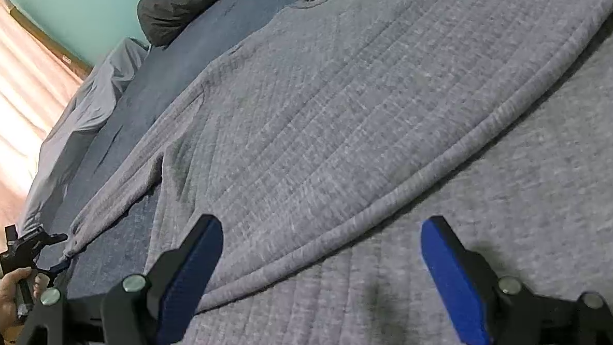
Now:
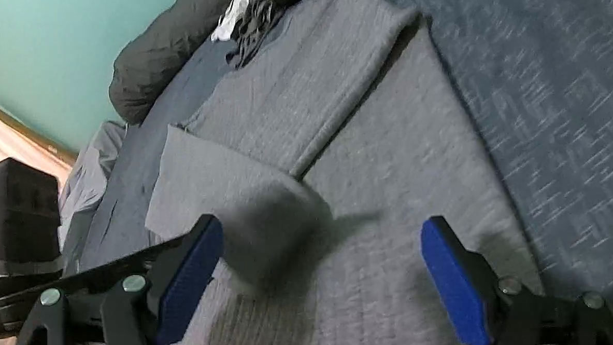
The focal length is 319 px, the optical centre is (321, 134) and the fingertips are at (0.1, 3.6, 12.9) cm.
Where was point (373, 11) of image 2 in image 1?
out of view
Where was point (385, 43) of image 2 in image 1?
[595, 20]
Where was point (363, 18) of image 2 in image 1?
out of view
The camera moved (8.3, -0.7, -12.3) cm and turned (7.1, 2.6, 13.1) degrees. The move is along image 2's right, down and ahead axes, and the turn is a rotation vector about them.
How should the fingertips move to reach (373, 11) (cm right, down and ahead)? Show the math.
Same point in image 1: out of view, so can't triangulate
Estimated depth ≈ 31.5 cm
Right of the camera ≈ 5.4 cm
Down from the camera ≈ -13.0 cm
From the fingertips = (right, down, depth) - fingertips = (5.4, -13.0, 31.5) - (0.1, 3.6, 12.9) = (5.3, -16.6, 18.6) cm
Between the fingers? no
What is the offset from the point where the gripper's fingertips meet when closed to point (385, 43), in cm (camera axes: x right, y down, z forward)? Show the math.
Same point in image 1: (595, 20)
Lens distortion: too large to triangulate
Estimated depth ≈ 26.9 cm
Right of the camera ≈ 5.6 cm
Down from the camera ≈ -8.1 cm
From the fingertips = (right, down, depth) - fingertips = (5.6, -8.1, 26.9) - (0.1, 3.6, 12.9) = (5.5, -11.7, 14.0) cm
Between the fingers? no
